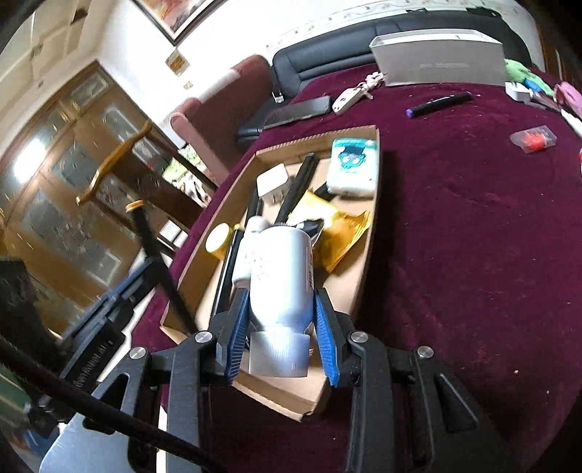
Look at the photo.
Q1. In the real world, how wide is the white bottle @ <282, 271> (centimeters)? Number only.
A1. 3

